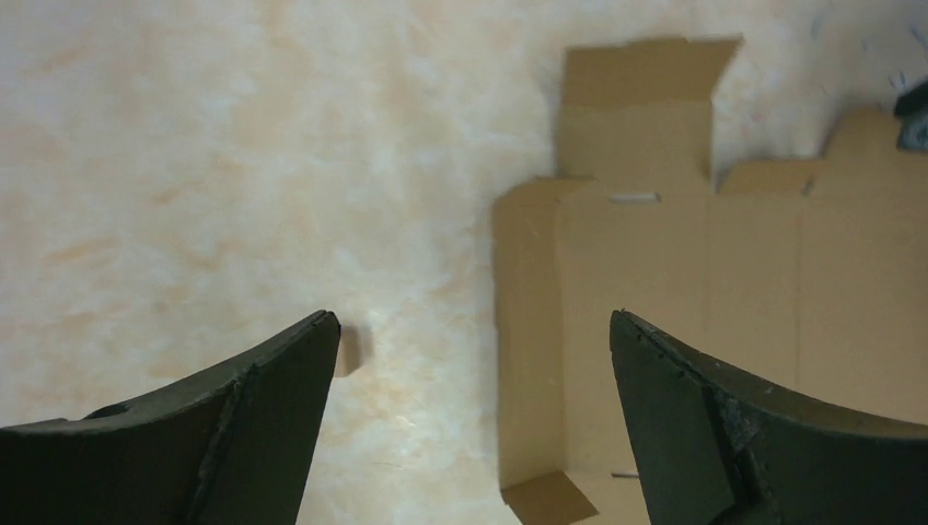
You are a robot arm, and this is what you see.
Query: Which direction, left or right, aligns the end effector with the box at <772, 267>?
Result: right
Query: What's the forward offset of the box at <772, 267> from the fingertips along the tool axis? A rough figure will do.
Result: around 10 centimeters
